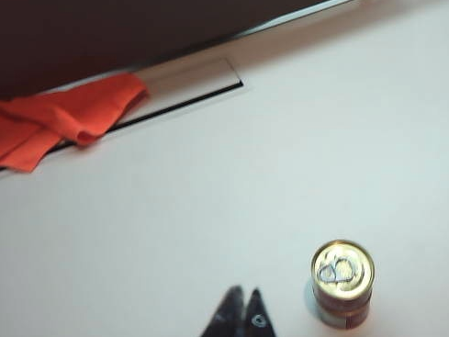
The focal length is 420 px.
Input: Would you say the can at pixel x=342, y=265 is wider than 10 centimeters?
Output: No
